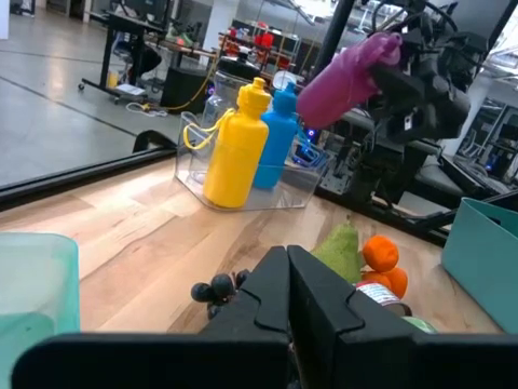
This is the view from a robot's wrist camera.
Operator: In the direction the gripper is pointing, how far off is the yellow bottle at pixel (244, 131)? A rough figure will do.
Robot: 38 centimeters.
Operator: Give the horizontal offset in the image from the fingertips to the yellow bottle at pixel (244, 131). A rough figure will do.
Robot: Left: 3 centimeters.
